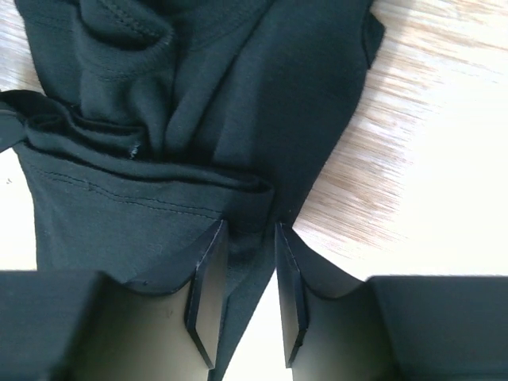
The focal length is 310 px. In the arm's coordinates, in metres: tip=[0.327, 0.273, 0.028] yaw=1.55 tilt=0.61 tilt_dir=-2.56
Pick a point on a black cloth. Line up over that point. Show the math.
Black cloth: pixel (186, 115)
Going straight down, the gripper lands at: (249, 227)
Gap right in the image ≈ -0.027 m
Gap up in the image ≈ 0.051 m
Image right, in the arm's axes = (cos(yaw), sin(yaw)) = (cos(1.55), sin(1.55)) = (0.021, 1.000)
Image up, in the arm's axes = (-sin(yaw), cos(yaw)) = (-1.000, 0.021)
Move = gap right × image right + gap up × image up = -0.027 × (0.021, 1.000) + 0.051 × (-1.000, 0.021) = (-0.052, -0.026) m
New position = tip + move = (0.327, 0.273) + (-0.052, -0.026) = (0.275, 0.247) m
Length of the move = √((-0.052)² + (-0.026)²) = 0.058 m
Lined up already (within 0.02 m)? 0.058 ≥ 0.02, so no
